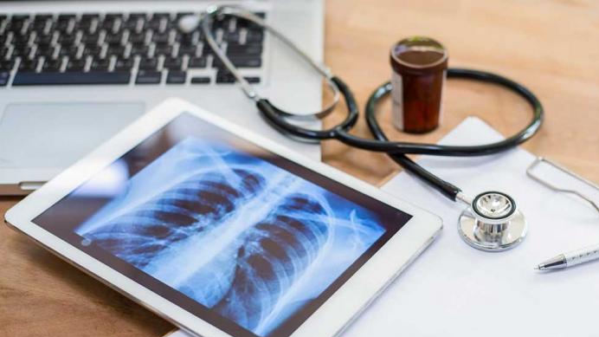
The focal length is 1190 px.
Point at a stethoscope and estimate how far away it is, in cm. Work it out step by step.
Position in the image: (480, 210)
Endpoints: (179, 21), (527, 223)
Apparent span = √((527 - 179)² + (223 - 21)²) = 402 px
Physical span ≈ 31.4 cm
Depth = focal length × physical span / apparent span = 1190 × 31.4 / 402 = 93.0 cm
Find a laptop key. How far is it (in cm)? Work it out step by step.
Position in the image: (71, 78)
Endpoints: (13, 79), (130, 78)
Apparent span = √((130 - 13)² + (79 - 78)²) = 117 px
Physical span ≈ 9.9 cm
Depth = focal length × physical span / apparent span = 1190 × 9.9 / 117 = 100.7 cm
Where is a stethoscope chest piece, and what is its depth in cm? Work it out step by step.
Position in the image: (492, 223)
Endpoints: (457, 221), (525, 224)
Apparent span = √((525 - 457)² + (224 - 221)²) = 68 px
Physical span ≈ 5.0 cm
Depth = focal length × physical span / apparent span = 1190 × 5.0 / 68 = 87.5 cm
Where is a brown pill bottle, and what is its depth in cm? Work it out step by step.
Position in the image: (417, 84)
Endpoints: (415, 132), (420, 36)
Apparent span = √((420 - 415)² + (132 - 36)²) = 96 px
Physical span ≈ 7.7 cm
Depth = focal length × physical span / apparent span = 1190 × 7.7 / 96 = 95.4 cm
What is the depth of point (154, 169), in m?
0.92
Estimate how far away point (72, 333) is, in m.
0.85
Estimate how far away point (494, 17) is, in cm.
110.5
